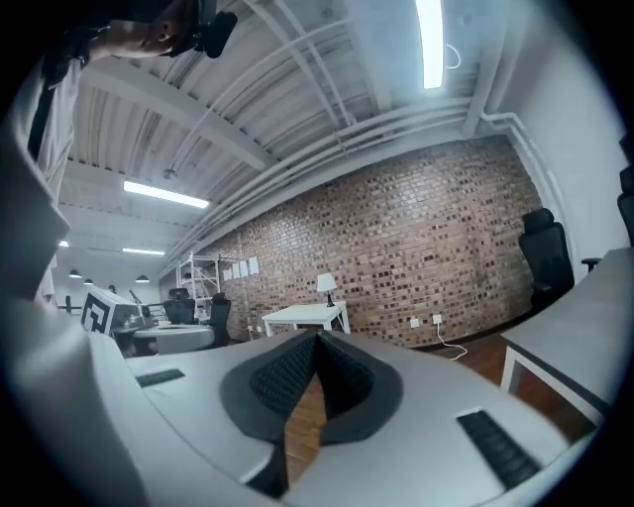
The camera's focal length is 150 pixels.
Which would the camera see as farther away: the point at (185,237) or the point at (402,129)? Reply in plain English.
As for the point at (185,237) and the point at (402,129), the farther away is the point at (185,237).
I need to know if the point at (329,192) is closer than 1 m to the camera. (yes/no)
no
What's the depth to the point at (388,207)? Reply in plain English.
The point at (388,207) sits 1.56 m from the camera.
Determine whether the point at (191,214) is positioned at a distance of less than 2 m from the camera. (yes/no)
no
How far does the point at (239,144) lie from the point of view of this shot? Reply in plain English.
Looking through the camera, the point at (239,144) is about 1.31 m away.
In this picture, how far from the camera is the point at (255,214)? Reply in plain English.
The range from the camera to the point at (255,214) is 2.45 m.
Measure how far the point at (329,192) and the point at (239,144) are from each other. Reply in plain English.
Going straight from the point at (329,192) to the point at (239,144) covers 1.23 m.
